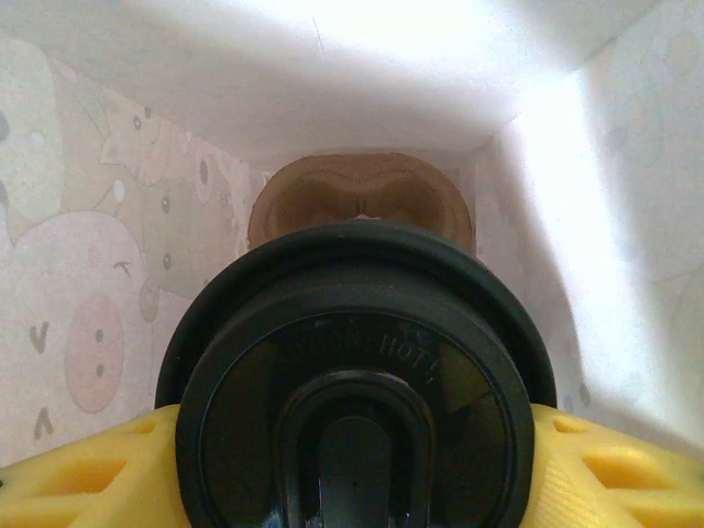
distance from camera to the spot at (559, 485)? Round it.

7 centimeters.

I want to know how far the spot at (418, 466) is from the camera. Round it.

8 centimeters.

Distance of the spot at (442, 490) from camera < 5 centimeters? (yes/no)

No.

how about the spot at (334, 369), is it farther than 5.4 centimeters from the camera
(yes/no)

Yes.

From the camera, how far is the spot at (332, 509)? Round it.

8 centimeters.

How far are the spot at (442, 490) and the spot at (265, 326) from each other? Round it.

4 centimeters.

